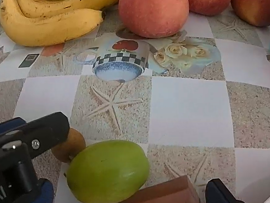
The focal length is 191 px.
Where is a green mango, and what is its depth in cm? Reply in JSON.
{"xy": [109, 171], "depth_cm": 9.9}
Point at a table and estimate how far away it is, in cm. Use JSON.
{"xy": [188, 112], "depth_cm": 14.3}
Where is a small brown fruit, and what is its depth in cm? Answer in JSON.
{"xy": [73, 145], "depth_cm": 13.0}
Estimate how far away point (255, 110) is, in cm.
13.5
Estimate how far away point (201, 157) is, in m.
0.128
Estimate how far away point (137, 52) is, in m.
0.175
